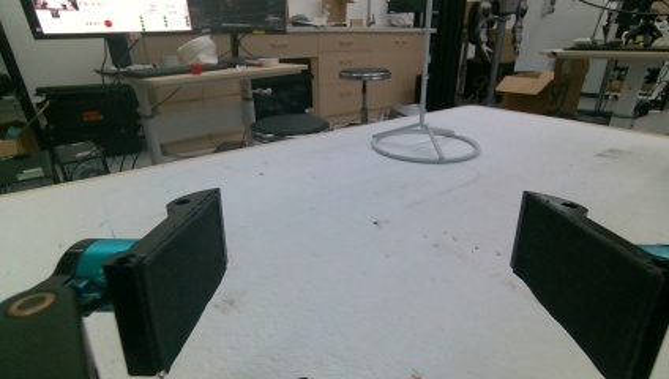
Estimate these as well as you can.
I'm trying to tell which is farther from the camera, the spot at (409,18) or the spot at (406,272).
The spot at (409,18)
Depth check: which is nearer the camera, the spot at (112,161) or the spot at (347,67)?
The spot at (112,161)
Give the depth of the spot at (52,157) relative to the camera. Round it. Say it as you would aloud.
One hundred forty-six centimetres
